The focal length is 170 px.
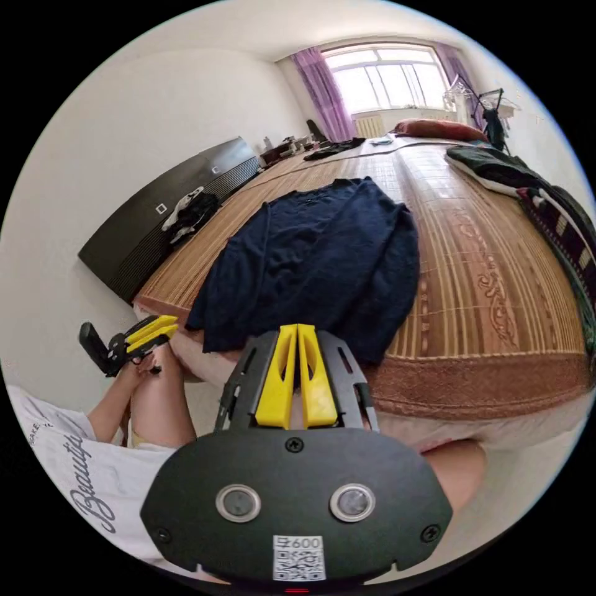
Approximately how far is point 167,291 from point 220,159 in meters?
2.42

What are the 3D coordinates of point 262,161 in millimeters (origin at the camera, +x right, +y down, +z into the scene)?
(-674, -2743, 2634)

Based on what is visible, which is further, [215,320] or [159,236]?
[159,236]

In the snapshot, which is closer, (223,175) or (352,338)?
(352,338)

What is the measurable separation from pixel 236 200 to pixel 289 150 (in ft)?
6.74

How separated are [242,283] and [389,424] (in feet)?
1.71

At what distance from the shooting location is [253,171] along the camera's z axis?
2438mm

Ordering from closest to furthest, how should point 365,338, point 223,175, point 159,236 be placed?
point 365,338 < point 159,236 < point 223,175

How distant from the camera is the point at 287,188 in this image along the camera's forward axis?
102.3 centimetres

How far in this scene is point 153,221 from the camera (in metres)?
1.41

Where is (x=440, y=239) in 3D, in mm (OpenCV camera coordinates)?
(331, -152, 307)

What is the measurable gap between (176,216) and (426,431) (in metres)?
1.95

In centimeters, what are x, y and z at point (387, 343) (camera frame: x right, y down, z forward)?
(14.6, 6.2, 26.0)

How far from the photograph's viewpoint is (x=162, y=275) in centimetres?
105.3

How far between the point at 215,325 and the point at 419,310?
20.00 inches

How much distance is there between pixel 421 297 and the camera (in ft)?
0.92

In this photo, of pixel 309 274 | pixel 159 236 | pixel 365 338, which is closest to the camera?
pixel 365 338

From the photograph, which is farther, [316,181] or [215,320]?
[316,181]

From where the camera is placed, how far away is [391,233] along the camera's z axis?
0.41 meters

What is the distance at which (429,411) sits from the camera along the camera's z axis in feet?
0.58

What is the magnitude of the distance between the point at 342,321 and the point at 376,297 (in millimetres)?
83

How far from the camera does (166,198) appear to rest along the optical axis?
146.8cm

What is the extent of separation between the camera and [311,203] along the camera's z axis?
72.1 centimetres
